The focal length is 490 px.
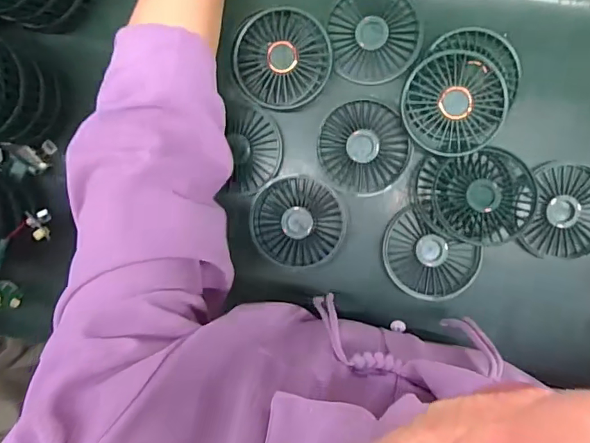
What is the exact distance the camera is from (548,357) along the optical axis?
1.479 ft

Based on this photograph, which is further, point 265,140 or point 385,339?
point 265,140

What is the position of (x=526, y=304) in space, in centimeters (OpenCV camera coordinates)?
(21.7, 7.8, 45.7)

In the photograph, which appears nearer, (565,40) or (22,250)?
(565,40)

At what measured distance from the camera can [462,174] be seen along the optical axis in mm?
440

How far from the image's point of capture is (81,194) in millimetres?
329

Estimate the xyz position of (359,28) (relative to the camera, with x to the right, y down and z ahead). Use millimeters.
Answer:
(58, -173, 438)

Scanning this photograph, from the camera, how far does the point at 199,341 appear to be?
0.832 ft

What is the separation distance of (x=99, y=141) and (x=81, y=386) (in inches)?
6.74

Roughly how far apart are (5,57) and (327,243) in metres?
0.313

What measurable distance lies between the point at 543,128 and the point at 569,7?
106mm

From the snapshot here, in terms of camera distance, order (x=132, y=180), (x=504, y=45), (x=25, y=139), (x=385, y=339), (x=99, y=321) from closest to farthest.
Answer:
(x=99, y=321)
(x=132, y=180)
(x=385, y=339)
(x=504, y=45)
(x=25, y=139)

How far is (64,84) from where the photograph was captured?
45.6cm

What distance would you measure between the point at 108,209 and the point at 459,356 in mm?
271

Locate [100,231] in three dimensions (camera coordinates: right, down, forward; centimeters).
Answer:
(-12.1, 0.6, 30.2)

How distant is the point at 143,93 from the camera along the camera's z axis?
1.098ft

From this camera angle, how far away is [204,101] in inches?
14.72

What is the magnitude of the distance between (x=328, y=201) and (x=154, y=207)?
19.6cm

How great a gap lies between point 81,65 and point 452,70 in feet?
1.155

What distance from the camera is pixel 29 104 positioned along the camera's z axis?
1.372ft

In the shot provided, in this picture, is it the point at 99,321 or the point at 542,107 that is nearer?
the point at 99,321

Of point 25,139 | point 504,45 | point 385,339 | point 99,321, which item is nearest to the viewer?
point 99,321

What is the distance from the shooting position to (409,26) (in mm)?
436
